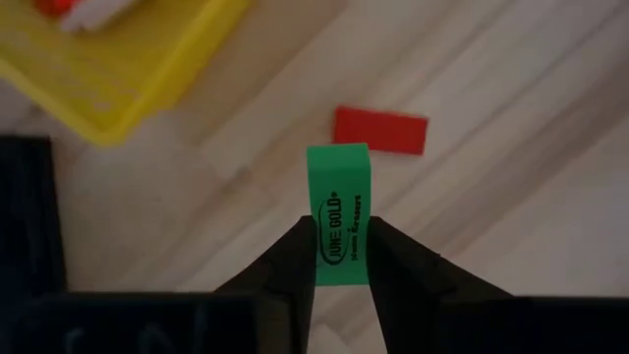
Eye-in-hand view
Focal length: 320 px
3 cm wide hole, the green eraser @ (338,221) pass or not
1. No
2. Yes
2.
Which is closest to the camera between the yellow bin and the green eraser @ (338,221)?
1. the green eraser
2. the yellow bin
1.
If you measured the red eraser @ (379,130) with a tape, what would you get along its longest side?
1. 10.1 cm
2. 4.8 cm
2.
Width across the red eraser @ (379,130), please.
1.9 cm
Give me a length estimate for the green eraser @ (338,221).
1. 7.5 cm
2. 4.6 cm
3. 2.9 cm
2.
